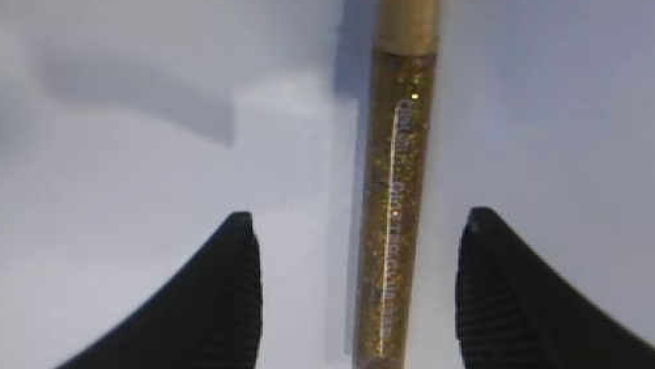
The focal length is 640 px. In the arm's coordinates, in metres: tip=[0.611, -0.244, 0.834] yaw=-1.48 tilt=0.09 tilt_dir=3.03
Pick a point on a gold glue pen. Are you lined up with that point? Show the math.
Gold glue pen: at (392, 139)
Where the gripper would land: (356, 127)
Gap right in the picture ~ 0.008 m
Gap up in the picture ~ 0.002 m
Picture right, in the arm's axes = (cos(yaw), sin(yaw)) = (cos(-1.48), sin(-1.48)) = (0.091, -0.996)
Picture up, in the arm's axes = (-sin(yaw), cos(yaw)) = (0.996, 0.091)
Move = gap right * picture right + gap up * picture up = 0.008 * (0.091, -0.996) + 0.002 * (0.996, 0.091) = (0.003, -0.008) m
New position = tip + move = (0.611, -0.244) + (0.003, -0.008) = (0.614, -0.252) m
Distance to move = sqrt(0.003**2 + (-0.008)**2) = 0.009 m
Lined up (within 0.02 m)? 0.009 < 0.02, so yes
